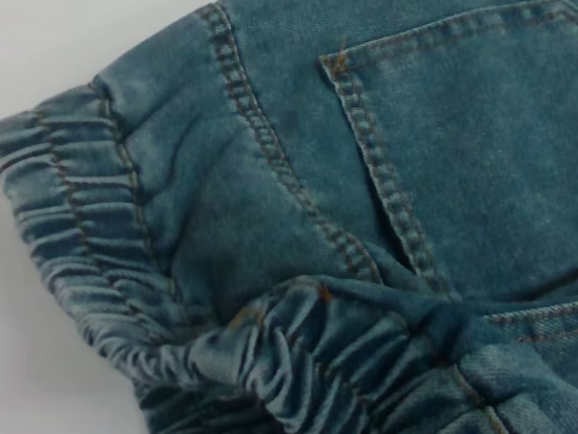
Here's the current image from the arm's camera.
At what distance from the camera does the surface at (394,172) appear (millimetres)? No need to be exact. Answer in a sentence.

The camera sees the surface at (394,172) at a depth of 275 millimetres.

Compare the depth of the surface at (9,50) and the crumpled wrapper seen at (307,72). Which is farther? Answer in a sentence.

This photo doesn't show any crumpled wrapper.

Where along the depth axis is the surface at (454,65), counting from the camera (millimetres)? No need to be exact. Answer in a sentence.

The surface at (454,65) is at a depth of 295 millimetres.

Estimate the camera's range to the waistband seen at (273,377). Give it in millimetres. No need to be exact. Answer in a sentence.

From the viewpoint of this photo, the waistband seen at (273,377) is 212 millimetres away.

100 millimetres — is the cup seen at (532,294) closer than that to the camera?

I can't tell, because I don't see any cup.

